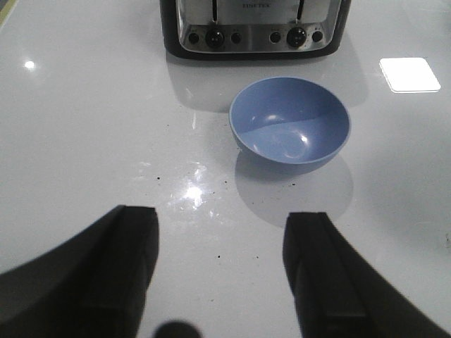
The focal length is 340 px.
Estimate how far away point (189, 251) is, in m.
0.35
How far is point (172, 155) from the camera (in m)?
0.42
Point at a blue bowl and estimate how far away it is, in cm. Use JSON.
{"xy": [289, 121], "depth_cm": 44.8}
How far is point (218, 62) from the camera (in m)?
0.54
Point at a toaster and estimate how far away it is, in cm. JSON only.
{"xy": [202, 29], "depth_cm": 48.5}
